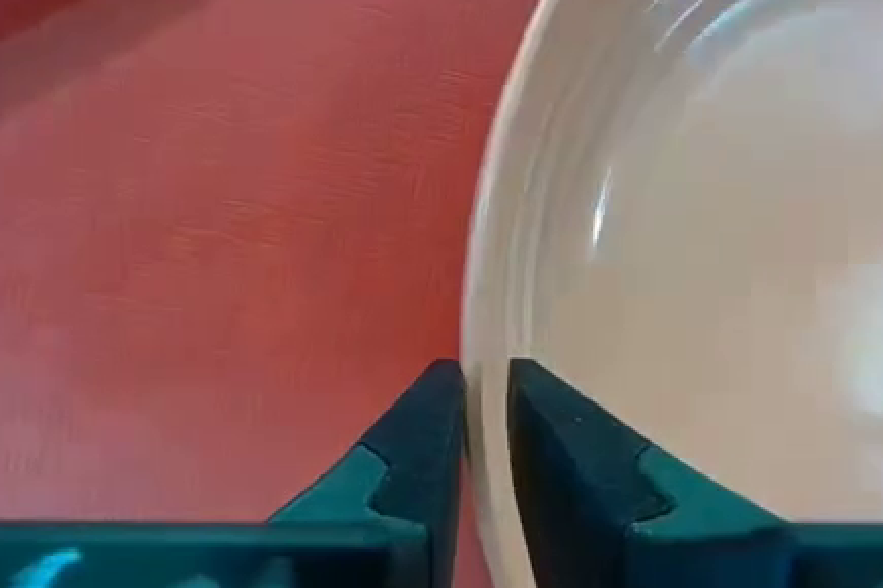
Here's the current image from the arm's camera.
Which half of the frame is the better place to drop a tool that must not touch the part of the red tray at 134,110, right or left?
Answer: right
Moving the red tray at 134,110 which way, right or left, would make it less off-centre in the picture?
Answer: right
